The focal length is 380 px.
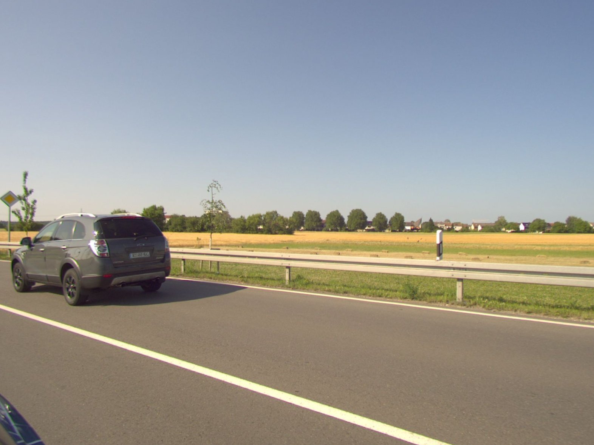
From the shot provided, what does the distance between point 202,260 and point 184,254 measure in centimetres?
48

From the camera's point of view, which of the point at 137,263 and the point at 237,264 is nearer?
the point at 137,263

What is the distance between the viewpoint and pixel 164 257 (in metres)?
6.58

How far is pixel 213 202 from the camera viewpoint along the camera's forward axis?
1430cm

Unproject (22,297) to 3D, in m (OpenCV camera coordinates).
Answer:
(-6.03, 1.60, 8.39)

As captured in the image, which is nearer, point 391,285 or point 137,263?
point 137,263

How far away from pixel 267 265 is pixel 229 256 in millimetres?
1328

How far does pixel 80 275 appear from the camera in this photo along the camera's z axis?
22.9ft

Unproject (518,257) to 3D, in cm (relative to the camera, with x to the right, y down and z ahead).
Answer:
(3018, 466, 5086)

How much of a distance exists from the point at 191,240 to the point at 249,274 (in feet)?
15.0

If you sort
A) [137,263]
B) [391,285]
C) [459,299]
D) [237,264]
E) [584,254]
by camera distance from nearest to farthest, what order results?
[137,263], [237,264], [459,299], [391,285], [584,254]

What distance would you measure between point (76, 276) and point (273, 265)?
4.19 metres

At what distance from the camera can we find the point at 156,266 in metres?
6.39

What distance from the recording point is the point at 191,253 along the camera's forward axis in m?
6.96

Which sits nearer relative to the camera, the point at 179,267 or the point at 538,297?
the point at 179,267

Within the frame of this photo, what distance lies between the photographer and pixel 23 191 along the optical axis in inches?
887

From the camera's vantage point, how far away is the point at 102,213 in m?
7.23

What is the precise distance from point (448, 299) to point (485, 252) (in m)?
45.7

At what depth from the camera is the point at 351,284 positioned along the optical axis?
24846 millimetres

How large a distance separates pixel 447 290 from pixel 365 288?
4.95 meters

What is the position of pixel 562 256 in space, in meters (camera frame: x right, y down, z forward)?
(36.31, 4.58, 51.04)

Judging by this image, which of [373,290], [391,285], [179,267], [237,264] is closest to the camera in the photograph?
[179,267]

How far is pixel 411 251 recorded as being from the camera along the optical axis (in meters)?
63.9
